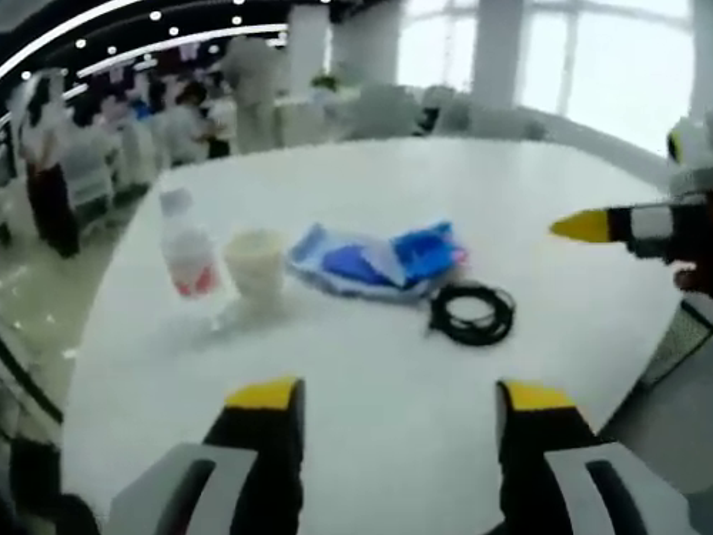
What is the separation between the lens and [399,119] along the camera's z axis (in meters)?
2.238

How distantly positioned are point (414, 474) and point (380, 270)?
0.250 metres

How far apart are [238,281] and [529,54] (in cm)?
320.7

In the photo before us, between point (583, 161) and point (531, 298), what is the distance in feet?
5.028

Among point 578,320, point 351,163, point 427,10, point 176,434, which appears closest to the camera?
point 176,434

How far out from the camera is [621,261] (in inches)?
17.92

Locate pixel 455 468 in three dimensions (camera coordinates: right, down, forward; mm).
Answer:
(77, 171, 204)

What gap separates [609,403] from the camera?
0.731 ft

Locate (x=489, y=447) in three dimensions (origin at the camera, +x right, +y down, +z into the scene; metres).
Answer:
(0.113, 0.162, 0.216)

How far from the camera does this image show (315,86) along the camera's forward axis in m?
3.191

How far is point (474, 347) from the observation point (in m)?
0.315

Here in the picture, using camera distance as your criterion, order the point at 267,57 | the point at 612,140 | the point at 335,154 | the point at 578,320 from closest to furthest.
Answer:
the point at 578,320 → the point at 335,154 → the point at 612,140 → the point at 267,57

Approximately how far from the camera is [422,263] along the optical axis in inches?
15.67

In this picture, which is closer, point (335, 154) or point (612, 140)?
point (335, 154)

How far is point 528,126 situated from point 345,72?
4.220m

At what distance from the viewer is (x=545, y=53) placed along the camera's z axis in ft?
6.140

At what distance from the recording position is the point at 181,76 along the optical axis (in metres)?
2.187

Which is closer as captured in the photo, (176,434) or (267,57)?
(176,434)

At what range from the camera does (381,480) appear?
202 millimetres

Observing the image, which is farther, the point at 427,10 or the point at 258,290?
the point at 427,10

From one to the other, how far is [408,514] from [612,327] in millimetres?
375

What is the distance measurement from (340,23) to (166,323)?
6673 millimetres

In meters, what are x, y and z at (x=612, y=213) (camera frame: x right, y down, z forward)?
(0.176, -0.037, 0.152)
